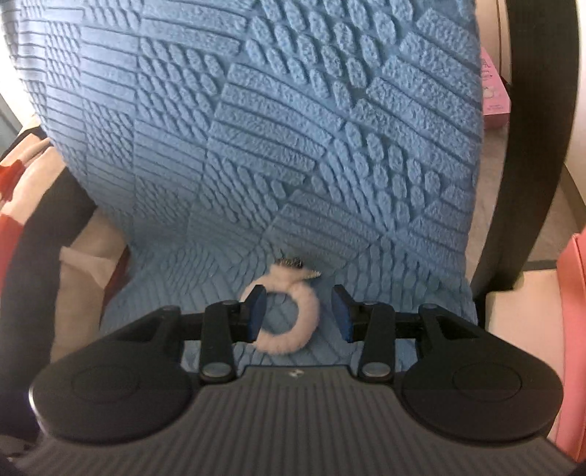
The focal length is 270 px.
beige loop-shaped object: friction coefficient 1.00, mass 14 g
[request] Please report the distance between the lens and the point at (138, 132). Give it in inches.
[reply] 6.1 inches.
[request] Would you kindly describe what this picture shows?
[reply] A black two-fingered gripper is positioned around a small beige loop-shaped object lying on blue-grey quilted fabric.
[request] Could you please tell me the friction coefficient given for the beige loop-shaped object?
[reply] 1.00
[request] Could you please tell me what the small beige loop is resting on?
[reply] The beige loop is resting on the blue-grey quilted fabric.
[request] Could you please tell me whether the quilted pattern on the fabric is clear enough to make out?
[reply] Yes, it is clearly visible.
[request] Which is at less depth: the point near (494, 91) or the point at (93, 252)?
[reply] The point at (93, 252).
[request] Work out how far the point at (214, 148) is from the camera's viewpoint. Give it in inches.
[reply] 5.9 inches.
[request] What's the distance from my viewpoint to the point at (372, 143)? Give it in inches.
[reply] 4.4 inches.
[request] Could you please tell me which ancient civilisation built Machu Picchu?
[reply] The Inca civilisation
